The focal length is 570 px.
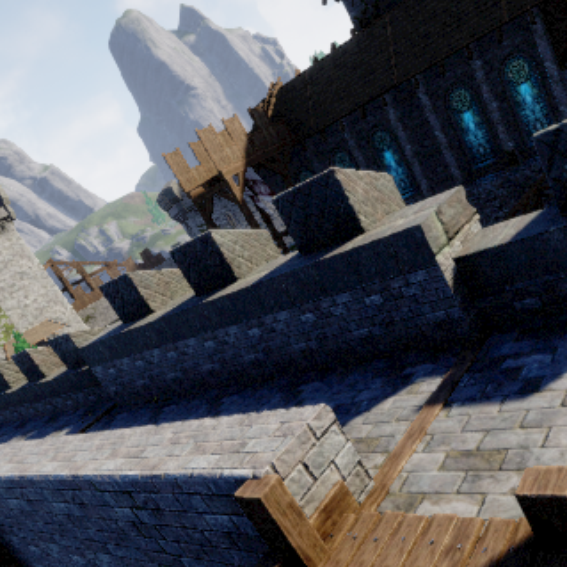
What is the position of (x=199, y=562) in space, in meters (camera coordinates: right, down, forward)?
(-0.90, 3.06, 6.10)

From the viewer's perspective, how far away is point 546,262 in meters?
6.25

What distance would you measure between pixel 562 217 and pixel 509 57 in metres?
22.4

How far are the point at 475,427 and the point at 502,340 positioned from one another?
175cm

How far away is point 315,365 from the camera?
29.9 feet

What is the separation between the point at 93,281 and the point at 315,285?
57.8 metres

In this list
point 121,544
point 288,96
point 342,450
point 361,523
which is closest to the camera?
point 361,523

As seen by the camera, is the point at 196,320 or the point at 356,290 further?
the point at 196,320

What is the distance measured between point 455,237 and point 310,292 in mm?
2291

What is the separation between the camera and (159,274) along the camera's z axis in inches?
504

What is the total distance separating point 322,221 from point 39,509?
5968mm

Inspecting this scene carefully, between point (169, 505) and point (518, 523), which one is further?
point (169, 505)

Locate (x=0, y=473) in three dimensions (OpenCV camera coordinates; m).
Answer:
(-4.32, 3.00, 9.26)

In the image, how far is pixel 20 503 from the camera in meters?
9.20

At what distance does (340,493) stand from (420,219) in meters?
3.54

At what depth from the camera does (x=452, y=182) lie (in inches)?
1169

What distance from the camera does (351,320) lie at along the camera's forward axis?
816 centimetres

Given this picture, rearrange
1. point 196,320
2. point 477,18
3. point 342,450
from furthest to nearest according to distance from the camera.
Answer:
point 477,18
point 196,320
point 342,450

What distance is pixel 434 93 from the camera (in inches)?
1112

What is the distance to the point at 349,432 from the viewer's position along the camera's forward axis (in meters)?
6.58

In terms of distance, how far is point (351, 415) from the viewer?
22.9 feet

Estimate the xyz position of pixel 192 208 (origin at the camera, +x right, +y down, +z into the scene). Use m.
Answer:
(-9.39, -7.76, 65.21)
